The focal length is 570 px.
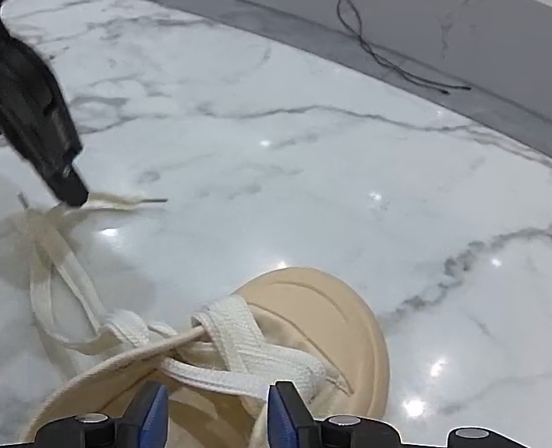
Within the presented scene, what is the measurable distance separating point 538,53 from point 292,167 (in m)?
1.224

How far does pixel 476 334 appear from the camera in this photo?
35.7 cm

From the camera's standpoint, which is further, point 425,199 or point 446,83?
point 446,83

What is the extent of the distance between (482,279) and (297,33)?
1.425 meters

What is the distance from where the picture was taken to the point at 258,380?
0.706 ft

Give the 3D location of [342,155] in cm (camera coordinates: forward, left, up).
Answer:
(48.6, -5.6, 5.7)

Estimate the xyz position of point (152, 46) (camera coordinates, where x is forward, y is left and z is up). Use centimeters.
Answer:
(61.1, 13.2, 19.6)

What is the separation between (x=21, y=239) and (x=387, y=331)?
0.823 ft

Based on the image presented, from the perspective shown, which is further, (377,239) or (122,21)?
(122,21)

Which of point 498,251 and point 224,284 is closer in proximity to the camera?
point 224,284

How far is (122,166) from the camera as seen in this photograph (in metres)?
0.447

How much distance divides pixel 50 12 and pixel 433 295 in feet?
1.926

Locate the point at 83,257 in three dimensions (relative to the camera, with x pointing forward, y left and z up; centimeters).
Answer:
(36.9, 12.6, -2.1)

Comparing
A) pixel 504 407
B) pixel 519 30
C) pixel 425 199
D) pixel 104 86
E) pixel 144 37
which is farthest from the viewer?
pixel 519 30

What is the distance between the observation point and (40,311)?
1.088ft

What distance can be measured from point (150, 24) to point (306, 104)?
0.804 ft

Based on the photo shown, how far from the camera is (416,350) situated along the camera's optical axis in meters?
0.343

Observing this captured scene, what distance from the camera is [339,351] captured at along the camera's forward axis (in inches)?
10.39

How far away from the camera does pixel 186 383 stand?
209mm

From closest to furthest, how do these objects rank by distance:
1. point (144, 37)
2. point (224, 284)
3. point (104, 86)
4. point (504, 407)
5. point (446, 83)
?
point (504, 407)
point (224, 284)
point (104, 86)
point (144, 37)
point (446, 83)

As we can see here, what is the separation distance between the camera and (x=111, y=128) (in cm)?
48.6

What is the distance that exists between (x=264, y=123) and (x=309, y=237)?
0.146 meters

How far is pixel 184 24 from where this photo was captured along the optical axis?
66.4cm
